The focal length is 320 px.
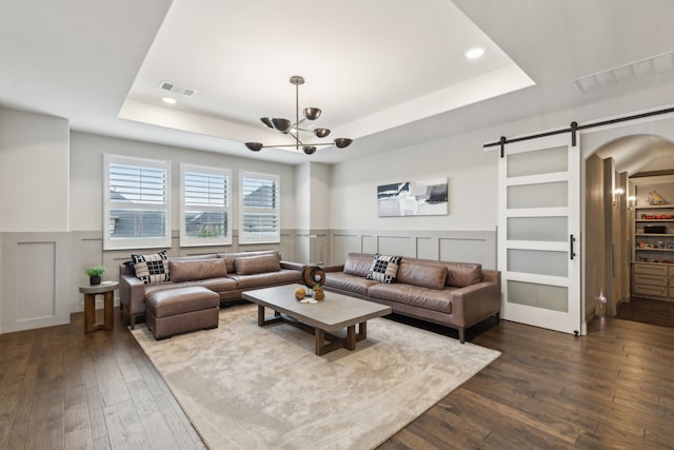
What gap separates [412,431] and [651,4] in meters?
3.17

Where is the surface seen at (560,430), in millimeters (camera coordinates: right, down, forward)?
(1425, 1307, 2016)

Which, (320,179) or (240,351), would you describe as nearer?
(240,351)

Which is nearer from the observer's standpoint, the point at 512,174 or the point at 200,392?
the point at 200,392

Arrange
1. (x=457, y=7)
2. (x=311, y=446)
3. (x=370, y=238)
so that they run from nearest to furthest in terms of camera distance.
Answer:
(x=311, y=446) < (x=457, y=7) < (x=370, y=238)

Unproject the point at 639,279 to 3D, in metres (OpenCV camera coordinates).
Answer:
(5.65, 1.02, 5.91)

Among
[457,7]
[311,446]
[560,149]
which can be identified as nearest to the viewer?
[311,446]

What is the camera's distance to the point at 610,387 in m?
2.54

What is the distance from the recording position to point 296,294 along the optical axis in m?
3.73

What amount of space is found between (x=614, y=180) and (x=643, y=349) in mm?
2933

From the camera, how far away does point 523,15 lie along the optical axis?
218 cm

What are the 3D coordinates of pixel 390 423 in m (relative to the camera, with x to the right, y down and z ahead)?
(0.35, 1.30, 2.08)

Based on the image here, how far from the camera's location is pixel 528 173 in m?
4.14

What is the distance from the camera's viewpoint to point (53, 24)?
7.39 ft

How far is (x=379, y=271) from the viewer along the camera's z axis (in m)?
4.88

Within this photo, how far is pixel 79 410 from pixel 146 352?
1.00 metres

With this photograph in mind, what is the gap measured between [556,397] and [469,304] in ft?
4.12

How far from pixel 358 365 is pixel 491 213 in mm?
2972

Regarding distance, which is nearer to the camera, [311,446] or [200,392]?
[311,446]

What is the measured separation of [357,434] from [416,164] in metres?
4.39

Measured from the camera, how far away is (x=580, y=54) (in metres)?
2.65

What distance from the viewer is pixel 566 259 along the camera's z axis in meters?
3.84

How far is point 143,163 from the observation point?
5316 mm
